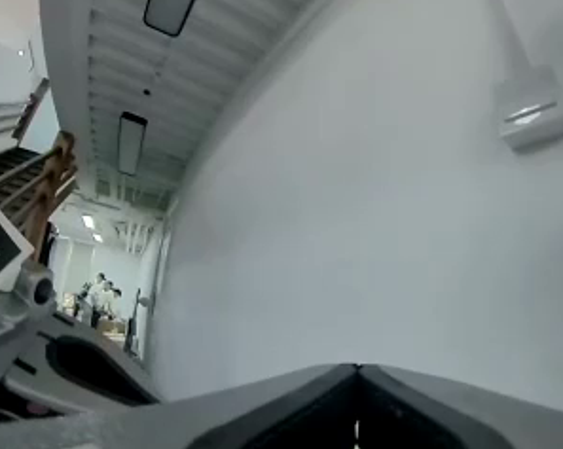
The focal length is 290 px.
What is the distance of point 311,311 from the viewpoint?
582 millimetres

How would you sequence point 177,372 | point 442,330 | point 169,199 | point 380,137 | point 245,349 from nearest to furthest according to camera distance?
1. point 442,330
2. point 380,137
3. point 245,349
4. point 177,372
5. point 169,199

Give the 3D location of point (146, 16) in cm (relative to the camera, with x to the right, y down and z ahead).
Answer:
(-65.1, -91.3, 111.2)

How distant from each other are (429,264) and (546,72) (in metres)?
0.298

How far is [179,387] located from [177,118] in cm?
204.3

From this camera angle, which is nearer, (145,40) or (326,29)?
(326,29)

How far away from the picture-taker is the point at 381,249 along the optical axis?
44.8 cm

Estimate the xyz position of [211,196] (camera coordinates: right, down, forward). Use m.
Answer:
(-0.407, -0.162, 1.678)

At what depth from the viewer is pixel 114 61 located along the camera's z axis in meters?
1.831

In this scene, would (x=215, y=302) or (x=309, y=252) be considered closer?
(x=309, y=252)

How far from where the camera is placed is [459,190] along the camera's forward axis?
1.113 feet

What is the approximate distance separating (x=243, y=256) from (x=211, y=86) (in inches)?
60.62

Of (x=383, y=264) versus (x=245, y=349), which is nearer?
(x=383, y=264)

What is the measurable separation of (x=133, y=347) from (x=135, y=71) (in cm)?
338.8

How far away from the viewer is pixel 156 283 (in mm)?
3103

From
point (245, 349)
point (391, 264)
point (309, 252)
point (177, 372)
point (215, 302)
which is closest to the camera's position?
point (391, 264)

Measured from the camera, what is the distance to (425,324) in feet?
1.119

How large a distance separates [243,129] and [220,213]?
0.440m

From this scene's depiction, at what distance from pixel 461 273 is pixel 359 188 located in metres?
0.276

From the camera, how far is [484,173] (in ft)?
1.012

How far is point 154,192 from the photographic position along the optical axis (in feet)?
12.091

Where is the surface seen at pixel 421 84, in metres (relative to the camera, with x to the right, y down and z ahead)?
(0.246, -0.265, 0.447)

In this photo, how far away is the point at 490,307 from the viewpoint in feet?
0.870
